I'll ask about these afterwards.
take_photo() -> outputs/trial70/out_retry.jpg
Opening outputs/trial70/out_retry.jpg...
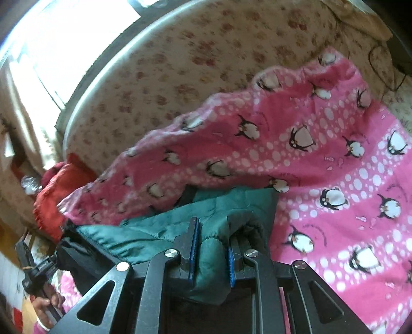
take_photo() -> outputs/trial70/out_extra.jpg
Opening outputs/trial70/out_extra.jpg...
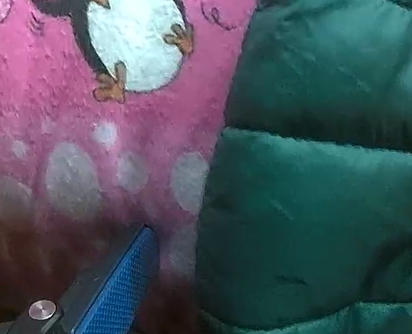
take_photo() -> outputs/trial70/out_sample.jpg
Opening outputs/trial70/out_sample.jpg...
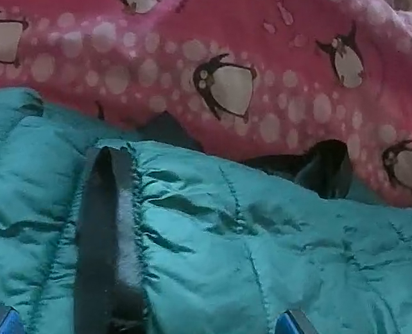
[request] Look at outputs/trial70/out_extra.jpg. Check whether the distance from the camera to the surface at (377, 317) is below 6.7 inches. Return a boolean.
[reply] True
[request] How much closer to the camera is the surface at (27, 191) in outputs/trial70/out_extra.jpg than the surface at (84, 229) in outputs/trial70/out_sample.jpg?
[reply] 1.6 inches.
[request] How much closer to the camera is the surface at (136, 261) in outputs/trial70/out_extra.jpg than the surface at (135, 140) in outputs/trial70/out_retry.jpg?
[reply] 12.3 inches.
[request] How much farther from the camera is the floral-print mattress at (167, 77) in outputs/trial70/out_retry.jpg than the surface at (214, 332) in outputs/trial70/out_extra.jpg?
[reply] 9.0 inches.
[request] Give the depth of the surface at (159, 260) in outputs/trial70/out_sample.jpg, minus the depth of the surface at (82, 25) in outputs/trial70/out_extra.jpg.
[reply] 0.9 inches.
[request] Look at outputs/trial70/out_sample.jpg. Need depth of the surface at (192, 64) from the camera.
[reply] ~12.2 inches.
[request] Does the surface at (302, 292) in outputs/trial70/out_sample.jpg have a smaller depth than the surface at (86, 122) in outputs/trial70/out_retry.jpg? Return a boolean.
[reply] True
